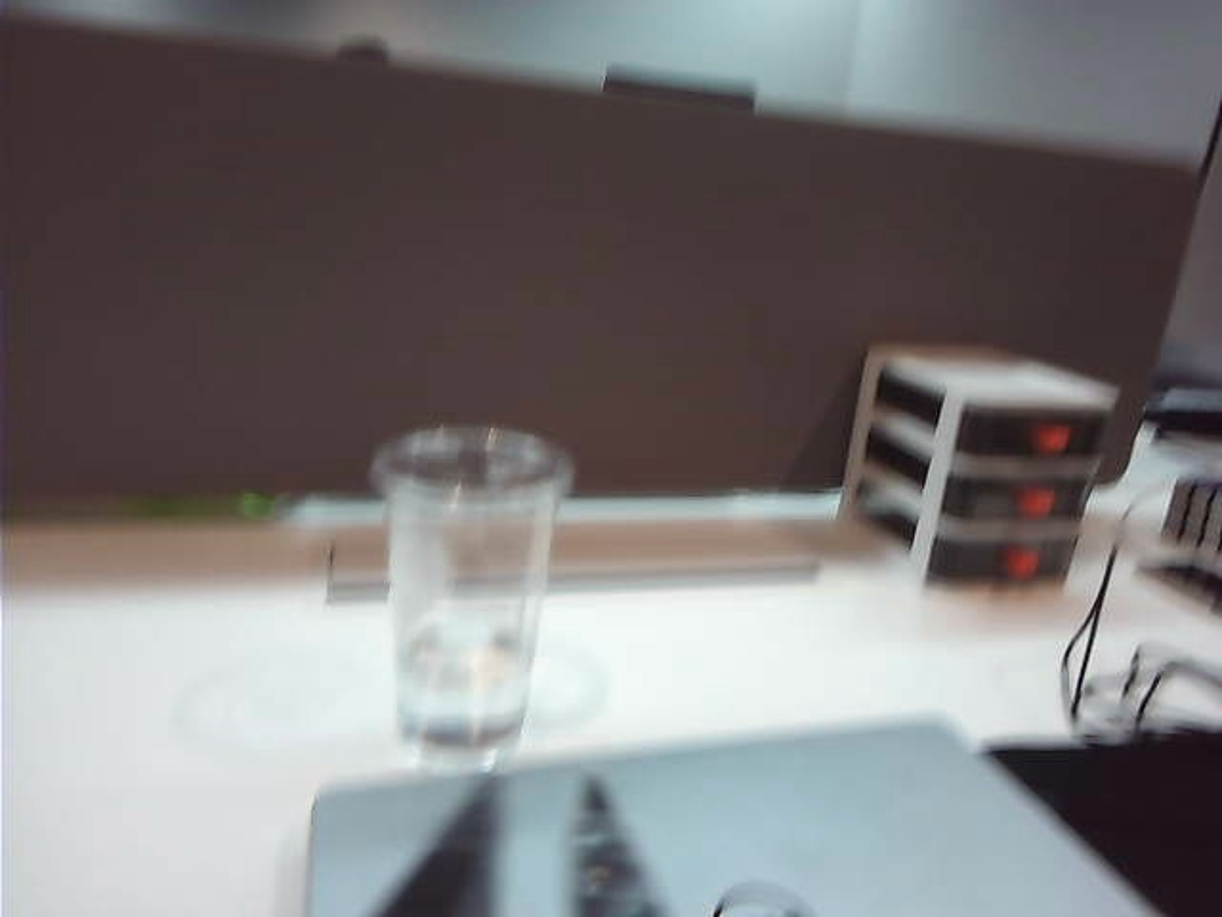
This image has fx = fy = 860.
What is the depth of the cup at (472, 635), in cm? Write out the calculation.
Real size ≈ 16.6 cm
Edge pixels: (472, 426), (472, 759)
Size in the image = 759 - 426 = 333 px
Depth = focal length * real size / size in the image = 860 * 16.6 / 333 = 42.9 cm
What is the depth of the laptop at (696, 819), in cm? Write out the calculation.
Real size ≈ 33.2 cm
Edge pixels: (312, 819), (1056, 819)
Size in the image = 1056 - 312 = 744 px
Depth = focal length * real size / size in the image = 860 * 33.2 / 744 = 38.4 cm
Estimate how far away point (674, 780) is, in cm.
40.1
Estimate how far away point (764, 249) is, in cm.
71.6
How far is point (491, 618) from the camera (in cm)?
40.6
